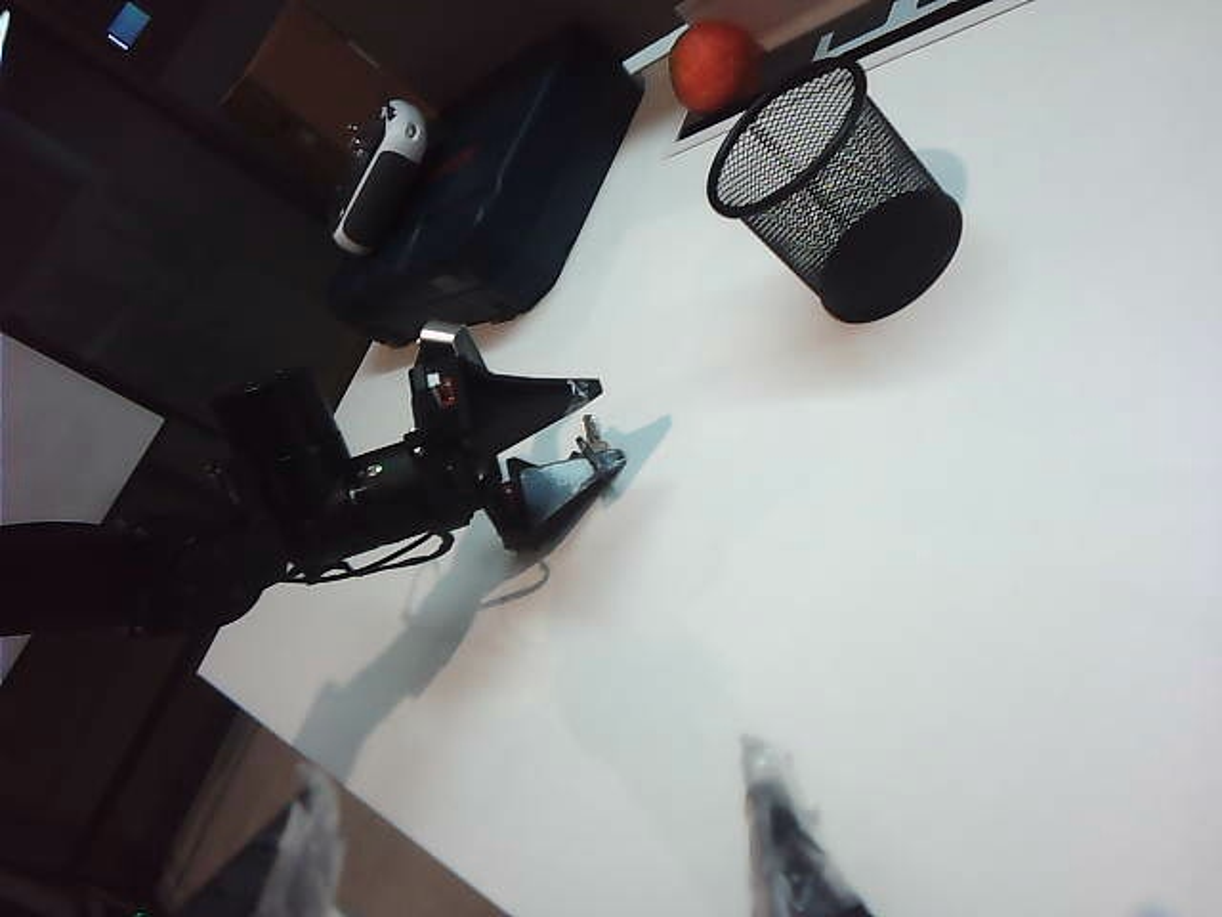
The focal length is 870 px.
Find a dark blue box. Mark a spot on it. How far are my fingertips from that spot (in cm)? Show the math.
Where the fingertips would meet: pixel (540, 793), depth: about 9.6 cm
Dark blue box: pixel (487, 191), depth: about 73.9 cm
Forward = object depth - fingertip depth = 73.9 - 9.6 = 64.3 cm
Right of the fingertips: about -10.5 cm
Down from the fingertips: about -26.1 cm
Distance = sqrt(forward^2 + right^2 + down^2) = sqrt(64.3^2 + (-10.5)^2 + (-26.1)^2) = 70.2 cm
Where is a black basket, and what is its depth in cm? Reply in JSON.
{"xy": [835, 182], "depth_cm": 39.7}
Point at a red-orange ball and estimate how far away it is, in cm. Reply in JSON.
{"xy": [711, 63], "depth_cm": 67.4}
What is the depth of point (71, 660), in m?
2.505
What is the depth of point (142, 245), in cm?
274.6
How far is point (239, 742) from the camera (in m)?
2.615
